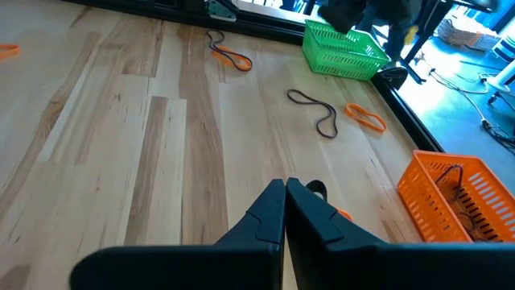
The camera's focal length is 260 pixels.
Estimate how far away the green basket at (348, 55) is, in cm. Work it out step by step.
Real span ≈ 16.3 cm
Edge pixels: (302, 44), (386, 62)
Span in pixels = √((386 − 302)² + (62 − 44)²) = 86 px
Depth = focal length × real span ÷ span in pixels = 260 × 16.3 ÷ 86 = 49.3 cm
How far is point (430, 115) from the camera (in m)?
2.313
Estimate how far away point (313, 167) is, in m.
0.329
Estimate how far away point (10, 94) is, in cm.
27.9
